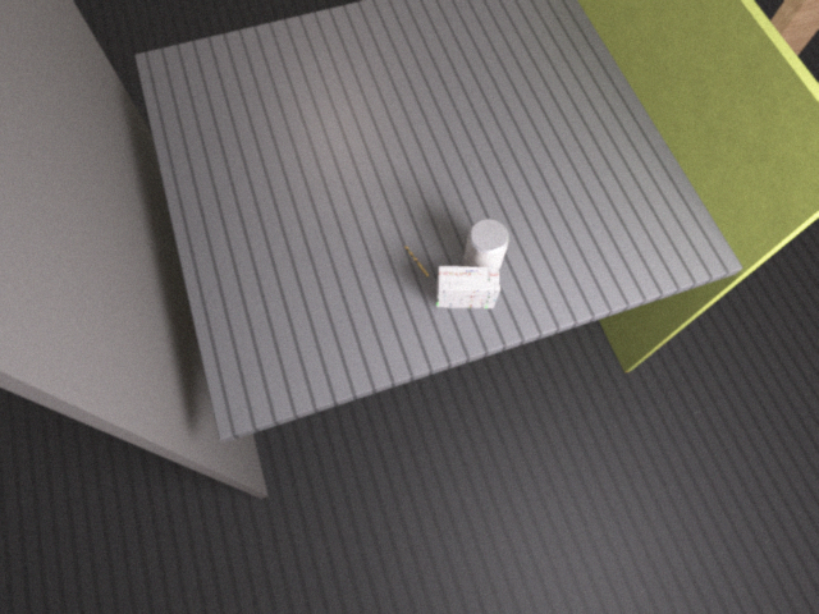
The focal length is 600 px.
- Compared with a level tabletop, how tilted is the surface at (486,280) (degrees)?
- Around 0°.
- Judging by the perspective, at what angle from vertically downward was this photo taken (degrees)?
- Around 23°.
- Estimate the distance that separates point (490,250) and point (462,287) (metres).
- Around 0.085 m.
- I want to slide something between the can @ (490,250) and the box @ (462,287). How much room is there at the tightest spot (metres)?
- Around 0.016 m.
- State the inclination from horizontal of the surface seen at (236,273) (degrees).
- Around 0°.
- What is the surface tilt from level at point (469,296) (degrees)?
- Around 89°.
